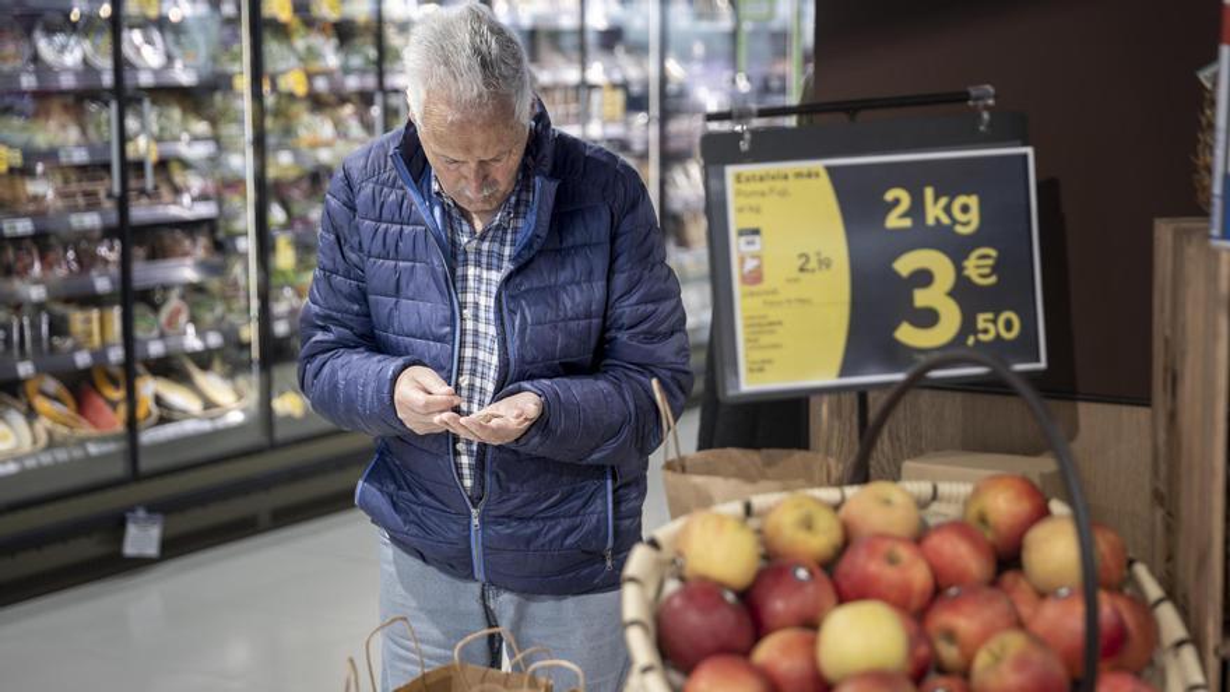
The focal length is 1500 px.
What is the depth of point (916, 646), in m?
1.488
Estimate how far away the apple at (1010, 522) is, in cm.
170.4
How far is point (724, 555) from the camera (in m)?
1.613
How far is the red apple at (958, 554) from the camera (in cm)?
161.4
